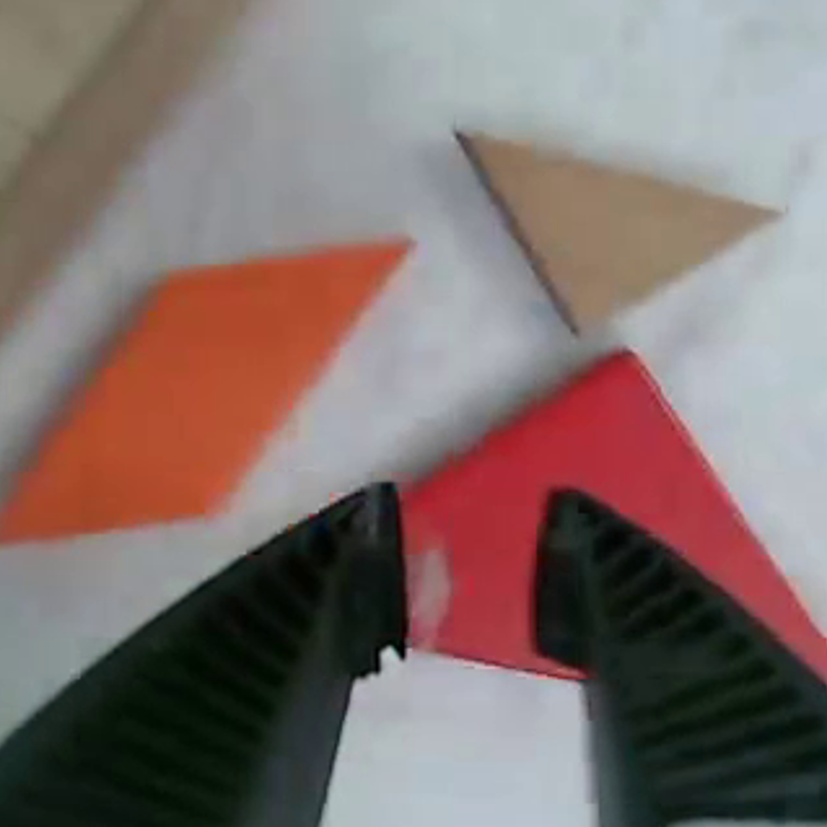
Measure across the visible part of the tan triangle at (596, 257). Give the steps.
Real size ≈ 2.6 cm
Opposite edges: (577, 330), (620, 166)
Apparent size = sqrt((620 - 577)^2 + (330 - 166)^2) = 170 px
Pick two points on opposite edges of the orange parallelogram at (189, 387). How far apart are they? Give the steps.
Real size ≈ 2.9 cm
Opposite edges: (116, 333), (265, 444)
Apparent size = sqrt((265 - 116)^2 + (444 - 333)^2) = 186 px
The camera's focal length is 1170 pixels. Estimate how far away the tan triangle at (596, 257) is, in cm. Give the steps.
Depth = focal length * real size / apparent size = 1170 * 2.6 / 170 = 17.9 cm
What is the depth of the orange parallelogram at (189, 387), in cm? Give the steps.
Depth = focal length * real size / apparent size = 1170 * 2.9 / 186 = 18.2 cm
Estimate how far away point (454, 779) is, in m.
0.19
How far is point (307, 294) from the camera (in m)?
0.18
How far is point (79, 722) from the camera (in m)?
0.09
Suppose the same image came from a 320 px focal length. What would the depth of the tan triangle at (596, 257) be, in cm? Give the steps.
Depth = focal length * real size / apparent size = 320 * 2.6 / 170 = 4.9 cm
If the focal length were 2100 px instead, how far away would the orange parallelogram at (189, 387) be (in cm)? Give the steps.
Depth = focal length * real size / apparent size = 2100 * 2.9 / 186 = 32.7 cm
